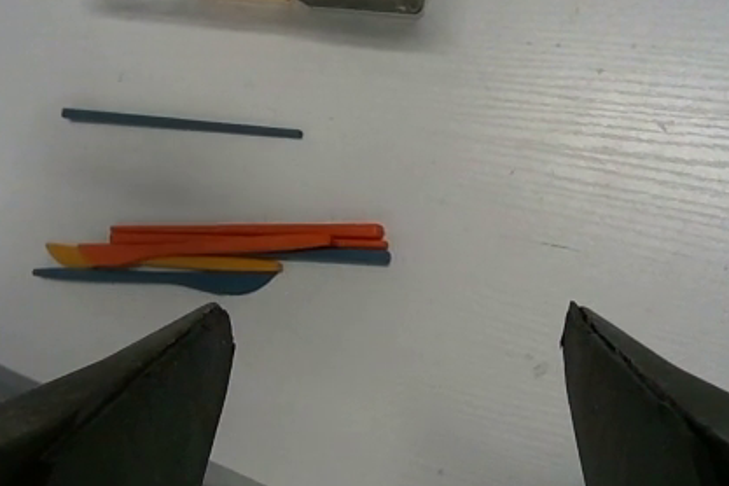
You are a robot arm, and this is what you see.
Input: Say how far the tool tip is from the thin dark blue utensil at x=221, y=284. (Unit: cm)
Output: 25.5 cm
